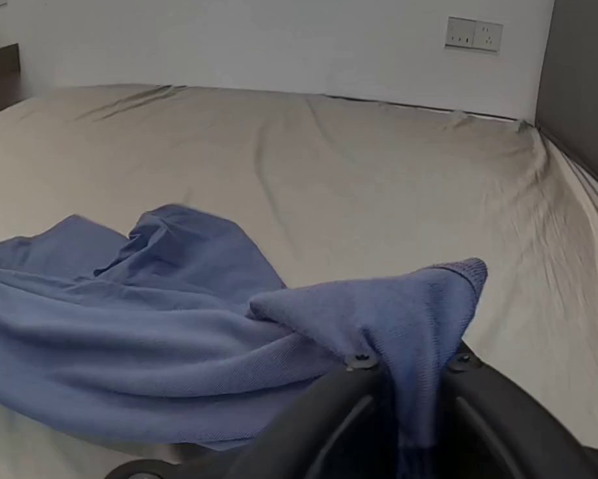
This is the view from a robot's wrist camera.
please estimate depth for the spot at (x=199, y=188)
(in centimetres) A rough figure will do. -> approximately 57cm
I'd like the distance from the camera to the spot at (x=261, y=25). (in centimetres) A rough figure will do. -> approximately 103cm
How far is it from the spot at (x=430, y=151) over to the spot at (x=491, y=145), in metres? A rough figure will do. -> approximately 0.13m
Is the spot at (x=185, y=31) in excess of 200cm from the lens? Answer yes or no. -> no
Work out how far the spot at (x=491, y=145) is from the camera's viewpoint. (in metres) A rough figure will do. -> approximately 0.59m
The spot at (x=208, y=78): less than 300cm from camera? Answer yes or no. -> yes
